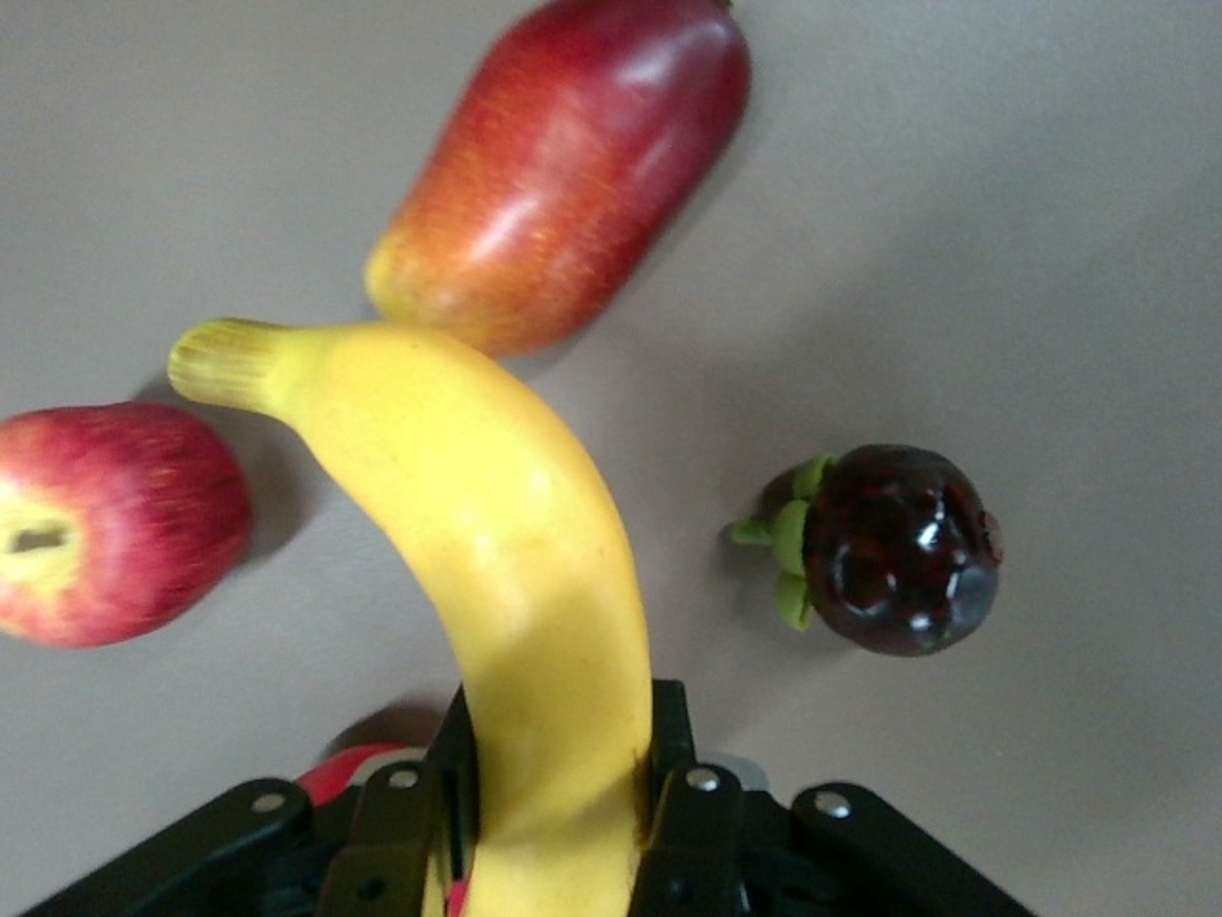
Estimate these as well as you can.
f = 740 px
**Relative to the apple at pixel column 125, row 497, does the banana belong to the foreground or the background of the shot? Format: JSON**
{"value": "the foreground"}

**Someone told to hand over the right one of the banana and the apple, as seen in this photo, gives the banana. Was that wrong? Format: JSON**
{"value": "no"}

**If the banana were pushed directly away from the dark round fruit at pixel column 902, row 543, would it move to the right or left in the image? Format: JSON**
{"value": "left"}

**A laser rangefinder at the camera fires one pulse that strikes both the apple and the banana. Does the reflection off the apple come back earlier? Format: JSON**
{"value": "no"}

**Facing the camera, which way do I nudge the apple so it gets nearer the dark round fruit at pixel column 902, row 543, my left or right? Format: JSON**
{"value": "left"}

